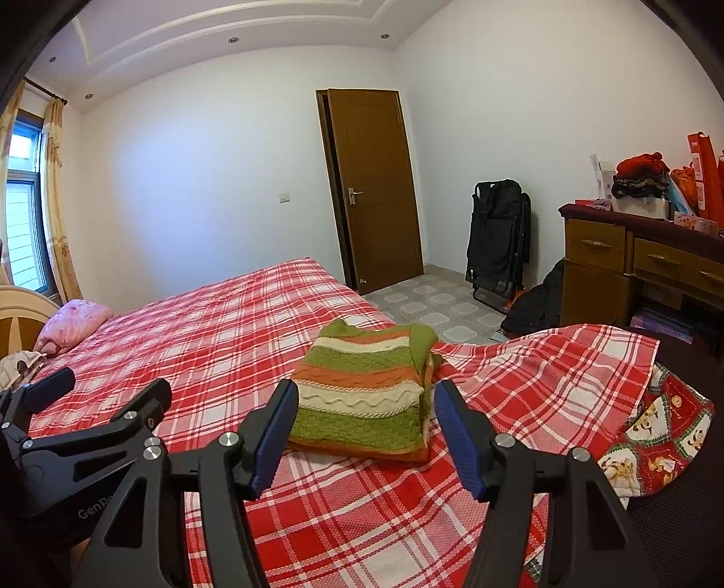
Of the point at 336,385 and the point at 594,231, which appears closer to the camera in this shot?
the point at 336,385

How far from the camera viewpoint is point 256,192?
219.4 cm

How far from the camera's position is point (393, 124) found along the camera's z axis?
2387mm

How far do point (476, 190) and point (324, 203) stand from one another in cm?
137.3

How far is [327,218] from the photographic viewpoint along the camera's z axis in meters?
2.52

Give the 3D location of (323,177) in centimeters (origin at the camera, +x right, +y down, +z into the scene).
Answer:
(-39.6, -126.4, 238.5)

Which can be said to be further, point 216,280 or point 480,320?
point 216,280

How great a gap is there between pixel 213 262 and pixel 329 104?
5.919 ft

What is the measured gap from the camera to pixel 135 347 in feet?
2.33

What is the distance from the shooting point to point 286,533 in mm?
210

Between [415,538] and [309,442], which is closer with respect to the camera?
[415,538]

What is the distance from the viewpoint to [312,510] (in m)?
0.24

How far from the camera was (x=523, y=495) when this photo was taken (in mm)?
55

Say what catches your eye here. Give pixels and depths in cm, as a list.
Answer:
- sweater (368, 397): 34.0 cm

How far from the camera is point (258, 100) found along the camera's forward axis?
1.89m

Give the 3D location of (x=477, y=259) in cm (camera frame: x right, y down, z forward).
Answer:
(85.5, -39.7, 198.4)

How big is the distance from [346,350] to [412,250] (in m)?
2.61

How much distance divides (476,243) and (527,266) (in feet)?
1.43
